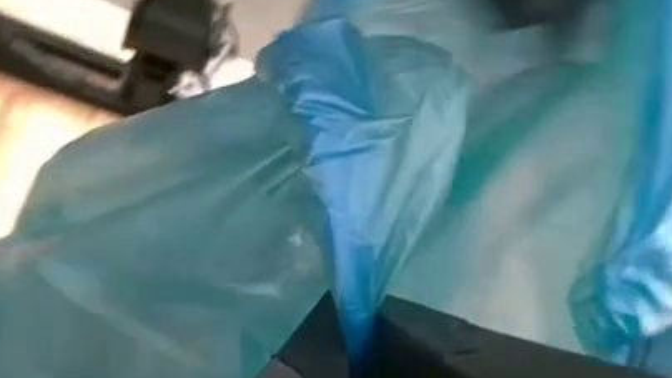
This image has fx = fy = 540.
Query: Depth to the spot at pixel [35, 170], please. Use a full sentence.
Result: Looking through the camera, the spot at pixel [35, 170] is about 50.2 centimeters away.
Query: depth of the spot at pixel [157, 67] relative to the spot at pixel [436, 347], how much more
Use a full sentence.
Result: Depth-wise, the spot at pixel [157, 67] exceeds the spot at pixel [436, 347] by 49.3 centimeters.
Query: Could you figure out which of the spot at pixel [275, 377] and the spot at pixel [98, 77] is farther away? Use a full sentence.
Result: Comparing the spot at pixel [275, 377] with the spot at pixel [98, 77], the object at greater depth is the spot at pixel [98, 77].
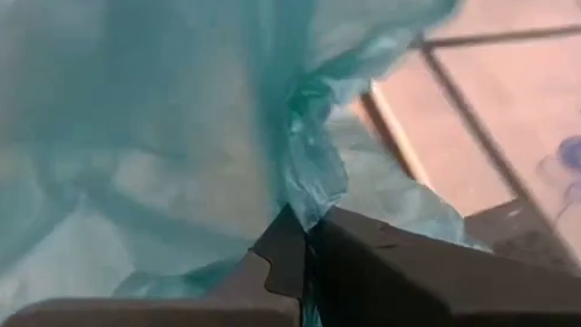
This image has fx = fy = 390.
Query: Depth to the spot at pixel [294, 260], please. Use a full sentence.
Result: Looking through the camera, the spot at pixel [294, 260] is about 7.1 centimeters away.
Query: depth of the spot at pixel [439, 38] relative to the spot at pixel [555, 223], how much more
Use a full sentence.
Result: Depth-wise, the spot at pixel [439, 38] exceeds the spot at pixel [555, 223] by 54.5 centimeters.
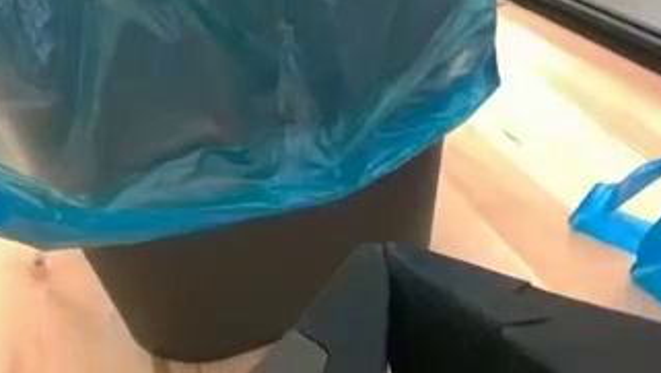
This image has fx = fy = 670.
Query: Depth to the spot at pixel [258, 209], please. Use a full sentence.
Result: Looking through the camera, the spot at pixel [258, 209] is about 20.1 centimeters away.
Query: depth of the spot at pixel [495, 145] relative to the spot at pixel [314, 359], how much more
Use a full sentence.
Result: Depth-wise, the spot at pixel [495, 145] exceeds the spot at pixel [314, 359] by 33.8 centimeters.
